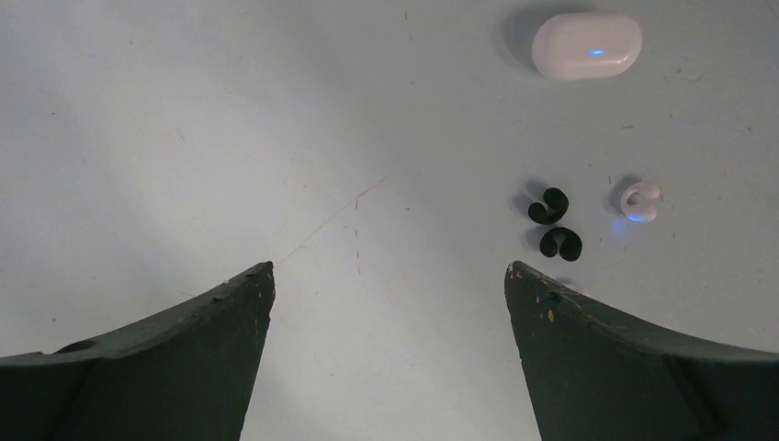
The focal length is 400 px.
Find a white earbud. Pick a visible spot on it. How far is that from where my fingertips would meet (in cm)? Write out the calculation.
Where the fingertips would meet: pixel (388, 271), depth ≈ 14.9 cm
White earbud: pixel (639, 211), depth ≈ 26.8 cm
Forward = object depth - fingertip depth = 26.8 - 14.9 = 11.9 cm
Right of the fingertips ≈ 17.1 cm
Down from the fingertips ≈ -2.5 cm
Total distance = √(forward² + right² + down²) = √(11.9² + 17.1² + (-2.5)²) = 21.0 cm
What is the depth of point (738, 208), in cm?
27.7
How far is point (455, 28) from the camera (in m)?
0.261
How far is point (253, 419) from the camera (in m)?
0.291
